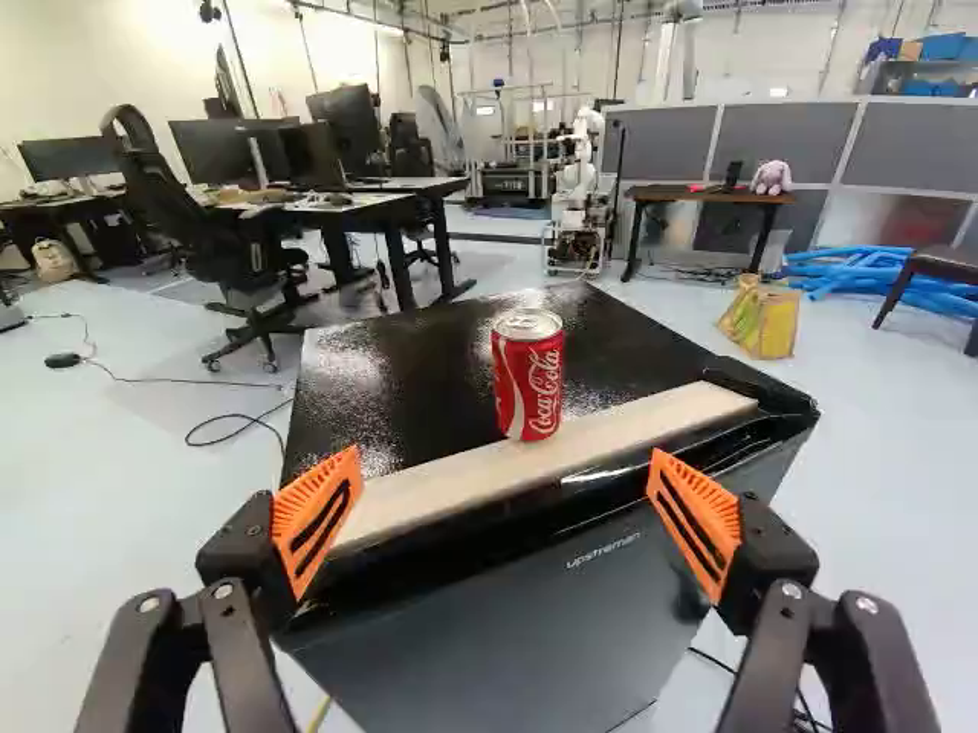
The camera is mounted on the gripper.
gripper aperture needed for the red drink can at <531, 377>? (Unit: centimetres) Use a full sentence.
The red drink can at <531, 377> measures 5.4 centimeters across.

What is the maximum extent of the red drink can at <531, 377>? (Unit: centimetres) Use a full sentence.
A ruler laid along the red drink can at <531, 377> would read about 11.0 centimeters.

